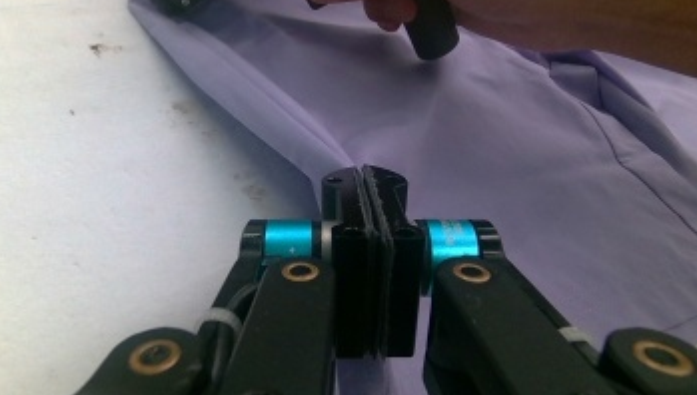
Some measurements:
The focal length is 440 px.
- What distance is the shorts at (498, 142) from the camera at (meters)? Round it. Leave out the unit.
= 0.22
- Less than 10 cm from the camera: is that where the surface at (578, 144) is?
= No
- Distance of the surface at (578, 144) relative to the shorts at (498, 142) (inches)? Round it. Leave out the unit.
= 2
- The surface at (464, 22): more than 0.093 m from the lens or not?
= Yes
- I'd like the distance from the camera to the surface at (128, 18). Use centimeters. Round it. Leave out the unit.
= 20
